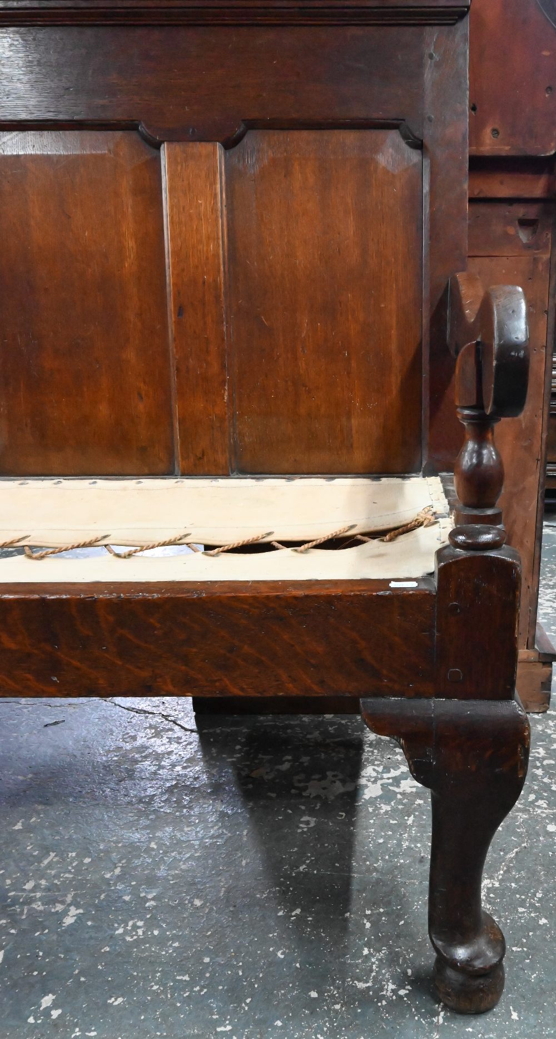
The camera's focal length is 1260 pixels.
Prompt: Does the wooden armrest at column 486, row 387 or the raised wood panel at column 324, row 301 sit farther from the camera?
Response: the raised wood panel

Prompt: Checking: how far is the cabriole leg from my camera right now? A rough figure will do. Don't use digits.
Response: one hundred thirty centimetres

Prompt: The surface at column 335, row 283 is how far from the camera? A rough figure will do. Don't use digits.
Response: one hundred eighty-four centimetres

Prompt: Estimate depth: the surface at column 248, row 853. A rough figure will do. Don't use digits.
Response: one hundred sixty-three centimetres

